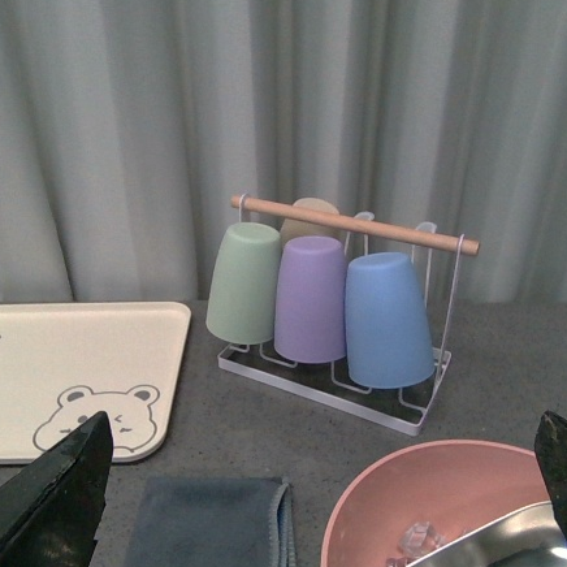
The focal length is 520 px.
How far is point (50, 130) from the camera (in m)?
0.611
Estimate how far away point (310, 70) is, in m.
0.600
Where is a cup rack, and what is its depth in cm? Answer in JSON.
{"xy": [324, 384], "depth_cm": 54.0}
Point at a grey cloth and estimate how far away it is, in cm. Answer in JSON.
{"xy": [211, 546], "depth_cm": 37.9}
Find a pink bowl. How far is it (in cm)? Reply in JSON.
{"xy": [457, 484], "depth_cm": 34.7}
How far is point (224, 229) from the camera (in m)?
0.679
